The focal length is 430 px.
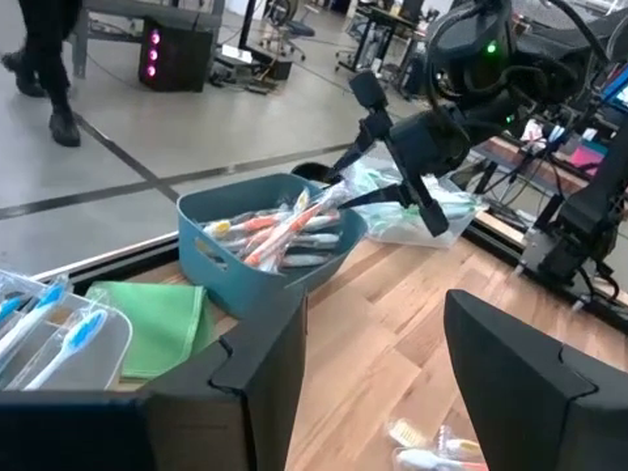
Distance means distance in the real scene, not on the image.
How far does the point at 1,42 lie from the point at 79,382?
12.443 ft

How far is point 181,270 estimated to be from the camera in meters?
0.466

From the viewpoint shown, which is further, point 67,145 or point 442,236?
point 67,145

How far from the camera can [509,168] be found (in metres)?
1.649

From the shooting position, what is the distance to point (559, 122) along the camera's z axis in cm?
161.6

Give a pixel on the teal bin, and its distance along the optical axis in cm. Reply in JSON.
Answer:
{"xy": [270, 255], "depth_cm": 46.7}

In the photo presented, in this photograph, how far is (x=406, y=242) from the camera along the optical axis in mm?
674

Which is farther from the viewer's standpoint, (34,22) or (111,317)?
(34,22)

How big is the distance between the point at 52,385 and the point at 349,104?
4870 mm

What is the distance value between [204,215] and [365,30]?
576.7 centimetres

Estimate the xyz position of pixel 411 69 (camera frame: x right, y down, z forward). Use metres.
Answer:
(1.304, -2.205, 5.586)

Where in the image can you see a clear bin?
(7,329)

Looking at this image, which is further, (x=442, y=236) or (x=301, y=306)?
(x=442, y=236)

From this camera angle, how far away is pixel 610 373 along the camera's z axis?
60 millimetres

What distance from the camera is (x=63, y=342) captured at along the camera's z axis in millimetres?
266

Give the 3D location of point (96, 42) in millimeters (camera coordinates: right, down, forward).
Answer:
(-1855, -1649, 3703)

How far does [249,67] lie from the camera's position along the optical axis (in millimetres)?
4240

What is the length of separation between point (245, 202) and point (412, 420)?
304 mm

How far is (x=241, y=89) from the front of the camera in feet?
13.298
